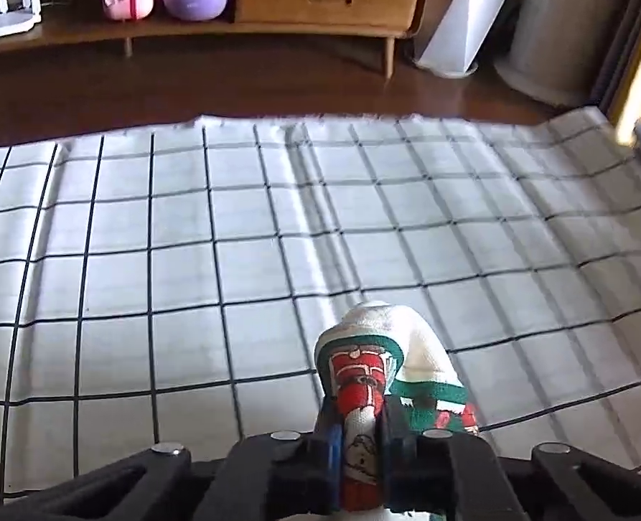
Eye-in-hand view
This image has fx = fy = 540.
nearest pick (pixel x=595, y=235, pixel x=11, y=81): pixel x=595, y=235
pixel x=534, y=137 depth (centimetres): 43.7
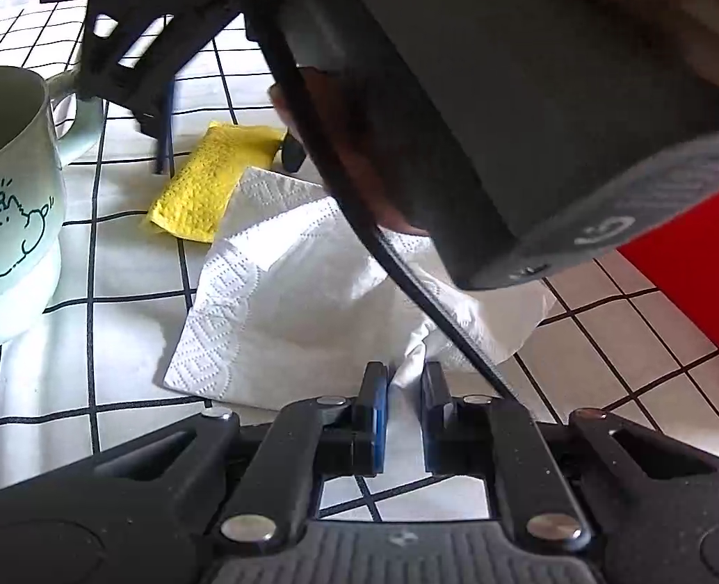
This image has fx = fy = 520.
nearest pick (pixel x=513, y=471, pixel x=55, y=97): pixel x=513, y=471
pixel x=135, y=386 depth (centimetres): 15.2
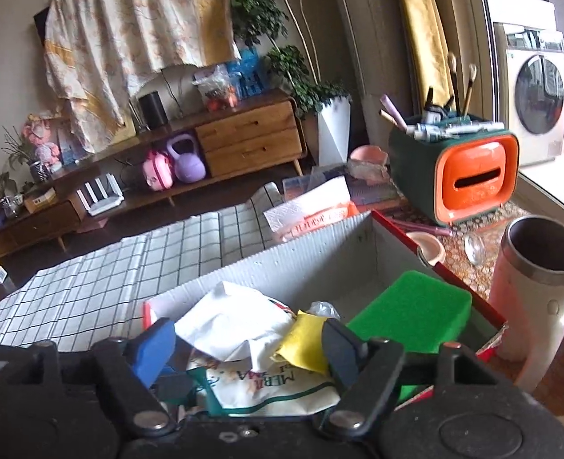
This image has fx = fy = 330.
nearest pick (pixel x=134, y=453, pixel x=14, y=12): pixel x=134, y=453
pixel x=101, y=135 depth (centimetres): 166.0
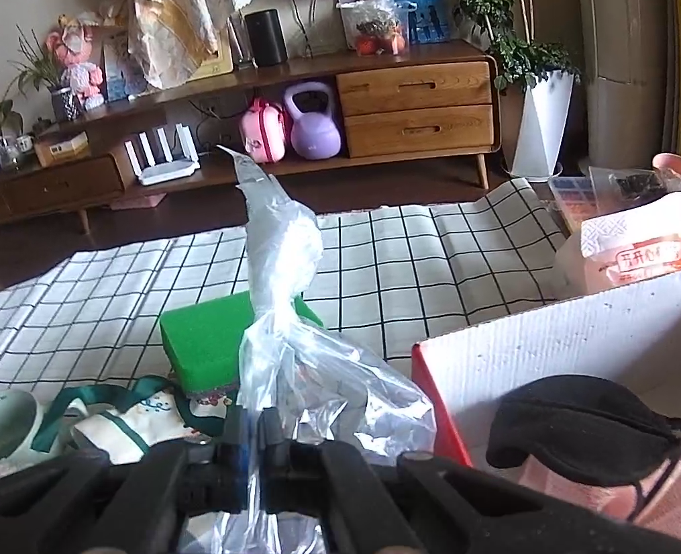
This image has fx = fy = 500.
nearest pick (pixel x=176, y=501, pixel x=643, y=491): pixel x=176, y=501
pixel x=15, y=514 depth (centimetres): 5.8
